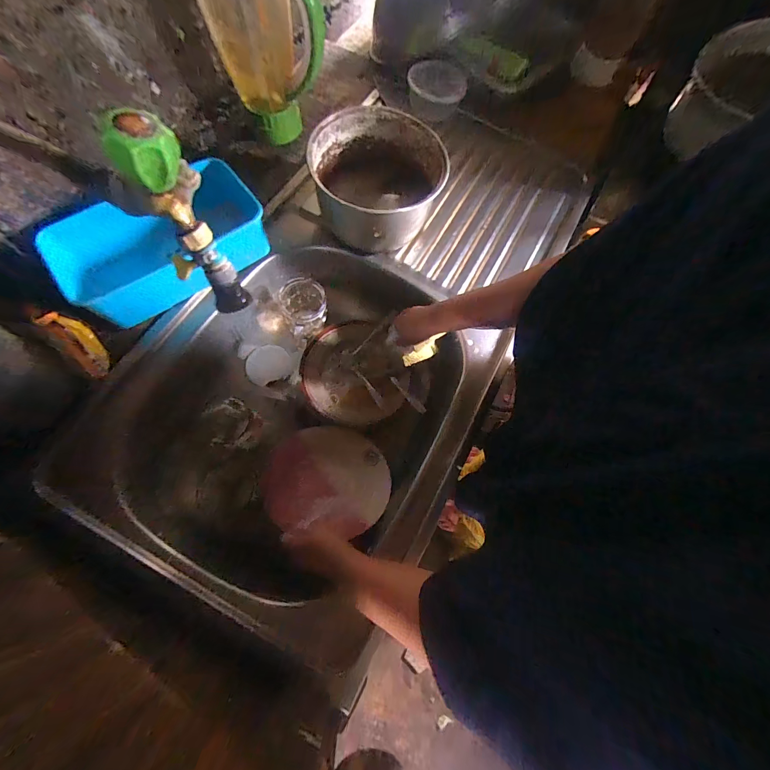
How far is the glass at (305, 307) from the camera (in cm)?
60.6
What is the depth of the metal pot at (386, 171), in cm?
55.0
